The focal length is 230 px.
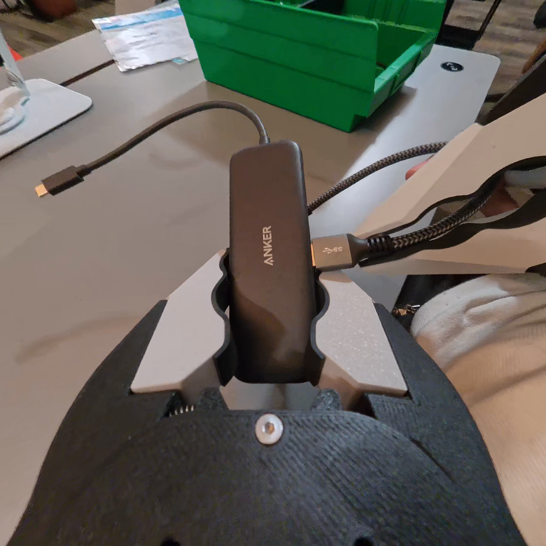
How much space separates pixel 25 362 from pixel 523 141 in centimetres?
31.5

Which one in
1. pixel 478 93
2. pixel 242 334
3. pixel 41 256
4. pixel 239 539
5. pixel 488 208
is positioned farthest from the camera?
pixel 478 93

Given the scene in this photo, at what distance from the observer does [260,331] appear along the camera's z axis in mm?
101

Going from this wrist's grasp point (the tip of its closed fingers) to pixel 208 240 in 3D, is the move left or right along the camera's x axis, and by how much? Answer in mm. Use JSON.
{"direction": "left", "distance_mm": 63}

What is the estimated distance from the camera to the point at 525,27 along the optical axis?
223.1 centimetres

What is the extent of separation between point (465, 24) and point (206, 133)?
359.6 cm

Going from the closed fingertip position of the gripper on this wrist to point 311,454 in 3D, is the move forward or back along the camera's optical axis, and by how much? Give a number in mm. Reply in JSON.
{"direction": "back", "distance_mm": 106}

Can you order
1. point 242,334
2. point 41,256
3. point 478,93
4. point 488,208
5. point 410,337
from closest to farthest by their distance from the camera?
point 410,337 < point 242,334 < point 488,208 < point 41,256 < point 478,93

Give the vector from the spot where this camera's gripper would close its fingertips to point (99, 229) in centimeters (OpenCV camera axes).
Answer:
(-17.5, -3.0, 7.9)

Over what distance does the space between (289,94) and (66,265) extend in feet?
1.074

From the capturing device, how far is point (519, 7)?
247.7 centimetres

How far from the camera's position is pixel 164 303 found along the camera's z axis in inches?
3.57

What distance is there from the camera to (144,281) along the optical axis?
0.664 feet

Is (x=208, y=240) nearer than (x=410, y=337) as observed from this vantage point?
No

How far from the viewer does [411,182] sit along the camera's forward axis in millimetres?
102

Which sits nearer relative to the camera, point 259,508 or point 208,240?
point 259,508

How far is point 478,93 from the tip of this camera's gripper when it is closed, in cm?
42.9

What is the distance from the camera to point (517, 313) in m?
0.201

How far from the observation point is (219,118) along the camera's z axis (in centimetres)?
32.2

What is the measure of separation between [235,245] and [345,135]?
271mm

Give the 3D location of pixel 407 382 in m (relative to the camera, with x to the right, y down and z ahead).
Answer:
(0.037, 0.030, 0.064)

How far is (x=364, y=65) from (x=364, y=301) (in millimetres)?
265

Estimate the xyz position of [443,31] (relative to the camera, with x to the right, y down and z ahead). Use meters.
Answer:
(1.362, -1.929, 1.827)

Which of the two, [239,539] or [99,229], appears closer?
[239,539]

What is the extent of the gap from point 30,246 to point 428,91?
0.541 metres

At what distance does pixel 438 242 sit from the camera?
0.342 ft

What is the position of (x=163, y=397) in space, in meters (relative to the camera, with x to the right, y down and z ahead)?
(-0.029, 0.033, 0.060)
